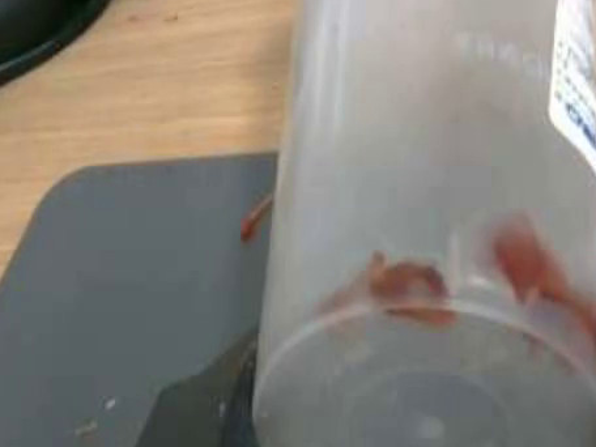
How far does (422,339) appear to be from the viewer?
8.5cm

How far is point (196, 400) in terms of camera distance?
100 mm

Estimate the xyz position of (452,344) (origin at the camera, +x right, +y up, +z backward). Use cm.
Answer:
(2.1, -1.2, -8.5)

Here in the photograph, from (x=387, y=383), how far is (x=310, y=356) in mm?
12

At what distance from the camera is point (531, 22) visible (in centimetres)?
10.1

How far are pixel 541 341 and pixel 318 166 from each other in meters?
0.039

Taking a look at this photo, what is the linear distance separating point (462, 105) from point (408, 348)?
0.028 metres

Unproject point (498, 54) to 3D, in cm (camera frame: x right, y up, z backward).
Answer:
(3.1, 1.9, -9.7)

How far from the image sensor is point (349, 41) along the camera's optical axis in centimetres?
10.6

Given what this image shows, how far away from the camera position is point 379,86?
3.90 inches

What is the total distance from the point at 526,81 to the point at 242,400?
0.059 metres

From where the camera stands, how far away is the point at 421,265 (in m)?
0.085

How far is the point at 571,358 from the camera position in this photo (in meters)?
0.083

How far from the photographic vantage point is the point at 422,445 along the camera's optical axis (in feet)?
0.316

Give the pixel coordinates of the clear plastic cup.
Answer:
[445,157]
